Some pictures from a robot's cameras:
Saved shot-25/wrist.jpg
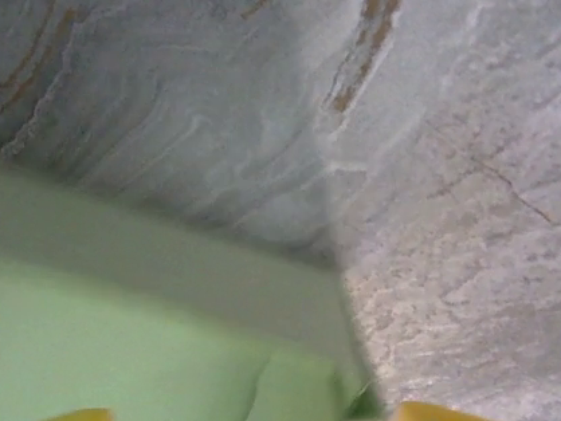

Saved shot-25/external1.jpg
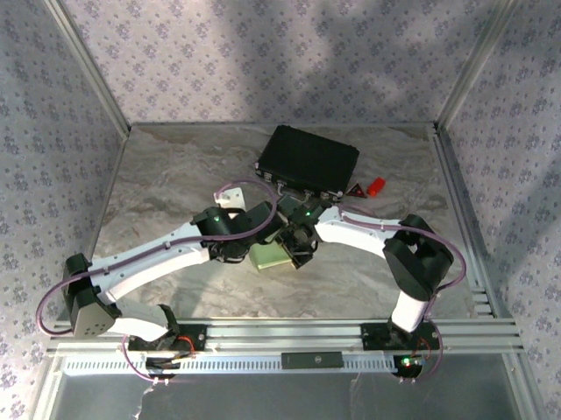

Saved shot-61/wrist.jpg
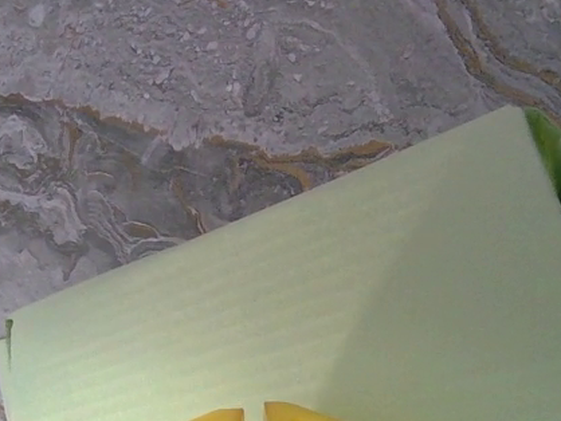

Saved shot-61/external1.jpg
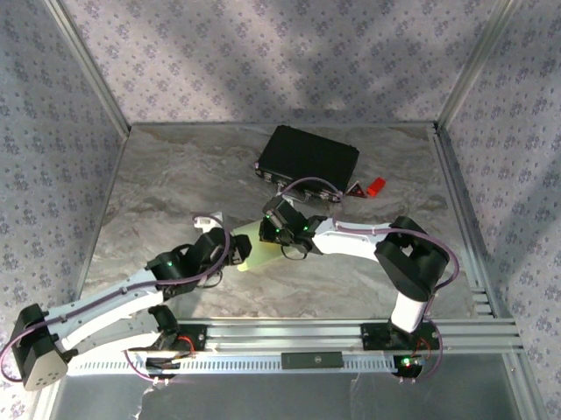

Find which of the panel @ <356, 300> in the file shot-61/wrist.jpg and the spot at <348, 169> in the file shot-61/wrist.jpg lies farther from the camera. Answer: The spot at <348, 169> in the file shot-61/wrist.jpg, I'd say.
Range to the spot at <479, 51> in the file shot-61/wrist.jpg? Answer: Its depth is about 5.5 inches.
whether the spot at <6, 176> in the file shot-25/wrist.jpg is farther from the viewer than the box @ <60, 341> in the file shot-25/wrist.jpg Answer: nope
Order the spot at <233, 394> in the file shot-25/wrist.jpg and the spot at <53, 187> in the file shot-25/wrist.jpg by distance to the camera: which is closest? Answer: I'd say the spot at <53, 187> in the file shot-25/wrist.jpg.
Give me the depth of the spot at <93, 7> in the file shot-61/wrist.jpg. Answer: The depth is 8.2 inches.
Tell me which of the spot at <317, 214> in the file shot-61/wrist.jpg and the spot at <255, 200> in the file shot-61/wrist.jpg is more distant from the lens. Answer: My answer is the spot at <255, 200> in the file shot-61/wrist.jpg.
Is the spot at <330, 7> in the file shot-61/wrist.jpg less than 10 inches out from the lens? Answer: yep
